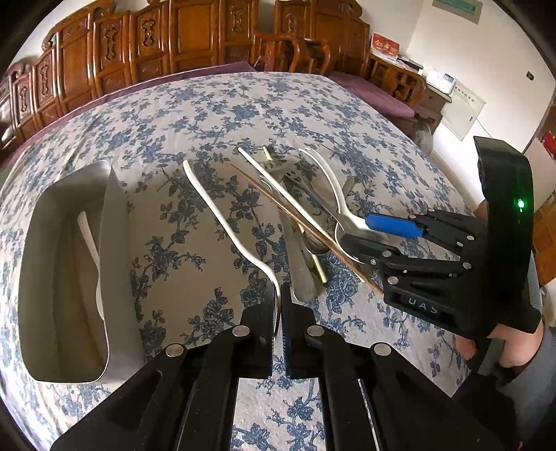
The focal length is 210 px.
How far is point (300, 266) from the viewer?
188mm

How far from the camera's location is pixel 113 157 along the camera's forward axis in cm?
23.6

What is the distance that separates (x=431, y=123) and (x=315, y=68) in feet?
3.80

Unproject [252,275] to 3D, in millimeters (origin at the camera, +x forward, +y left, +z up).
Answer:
(178, 22, -34)

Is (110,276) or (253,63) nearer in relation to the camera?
(110,276)

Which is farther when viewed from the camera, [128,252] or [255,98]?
[255,98]

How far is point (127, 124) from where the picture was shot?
0.29m

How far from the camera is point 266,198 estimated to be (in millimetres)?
225

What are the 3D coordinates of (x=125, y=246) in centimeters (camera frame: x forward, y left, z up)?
(16.5, 14.3, -1.0)

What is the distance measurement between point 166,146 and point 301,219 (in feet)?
0.72

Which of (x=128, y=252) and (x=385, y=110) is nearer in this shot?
(x=128, y=252)

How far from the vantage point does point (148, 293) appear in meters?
0.15

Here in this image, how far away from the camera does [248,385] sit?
13.0cm

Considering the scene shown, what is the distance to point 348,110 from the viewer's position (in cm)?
40.6

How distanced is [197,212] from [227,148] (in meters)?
0.11

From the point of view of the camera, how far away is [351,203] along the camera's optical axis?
0.24 metres

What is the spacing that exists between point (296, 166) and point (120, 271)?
22.8 cm
